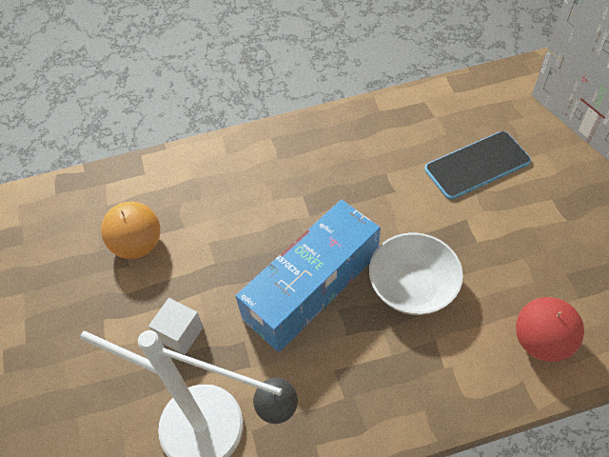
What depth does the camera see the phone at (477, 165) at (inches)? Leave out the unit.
39.8
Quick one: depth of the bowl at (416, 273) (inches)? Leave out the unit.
36.0
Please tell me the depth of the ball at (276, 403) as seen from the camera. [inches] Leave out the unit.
21.9
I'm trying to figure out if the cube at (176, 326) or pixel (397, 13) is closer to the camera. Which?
cube at (176, 326)
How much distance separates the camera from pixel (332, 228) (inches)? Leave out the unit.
34.6
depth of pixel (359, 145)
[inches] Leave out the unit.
41.5
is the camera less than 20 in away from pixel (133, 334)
no
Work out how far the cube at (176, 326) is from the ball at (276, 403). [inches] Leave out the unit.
12.6
